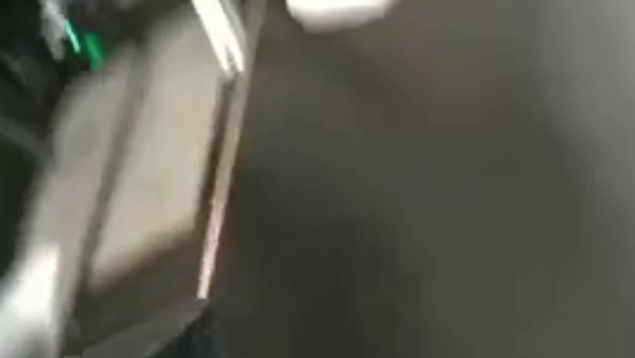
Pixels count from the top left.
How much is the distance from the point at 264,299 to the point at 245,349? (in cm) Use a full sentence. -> Taking depth into account, the point at 264,299 and the point at 245,349 are 2.7 cm apart.
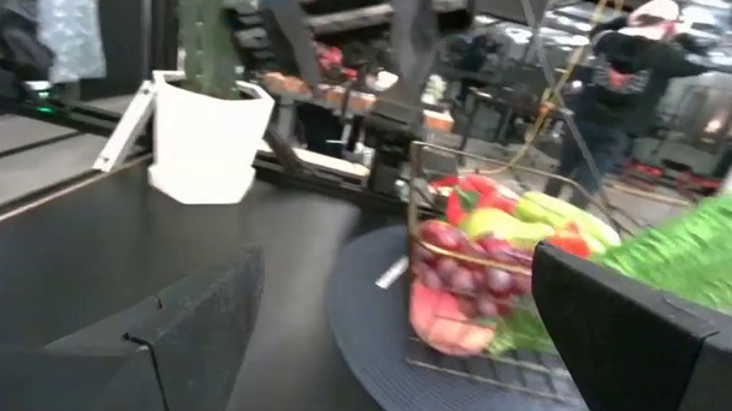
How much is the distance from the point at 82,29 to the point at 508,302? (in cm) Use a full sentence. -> Taking depth into account, the point at 82,29 and the point at 508,302 are 362.1 cm apart.
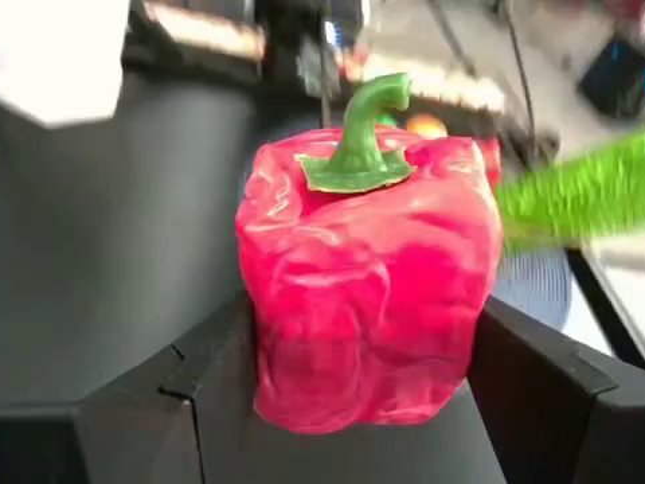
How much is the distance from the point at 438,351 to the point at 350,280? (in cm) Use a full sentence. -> Taking depth into account, the point at 438,351 and the point at 350,280 are 2.6 cm apart.
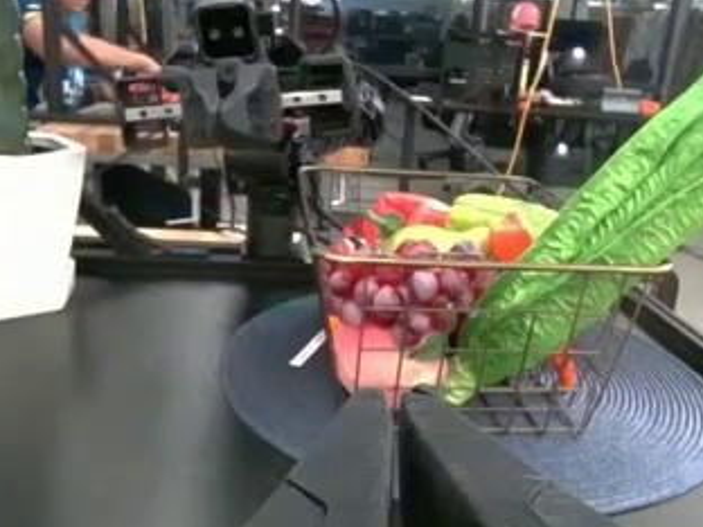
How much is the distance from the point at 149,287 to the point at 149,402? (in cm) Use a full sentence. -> Taking depth into account, the point at 149,287 and the point at 149,402 are 23.3 cm apart.
